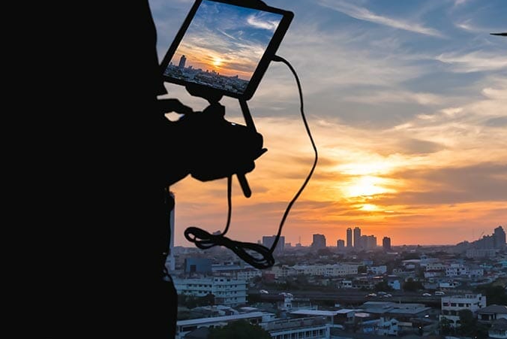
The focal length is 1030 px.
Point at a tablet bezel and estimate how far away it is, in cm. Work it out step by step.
Position in the image: (260, 63)
Edge pixels: (166, 81), (292, 12)
Size in pixels = √((292 - 166)² + (81 - 12)²) = 144 px
Actual size ≈ 26.0 cm
Depth = focal length × actual size / size in pixels = 1030 × 26.0 / 144 = 186.0 cm
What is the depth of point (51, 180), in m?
1.405
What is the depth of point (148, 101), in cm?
152.1
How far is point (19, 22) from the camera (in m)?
1.424
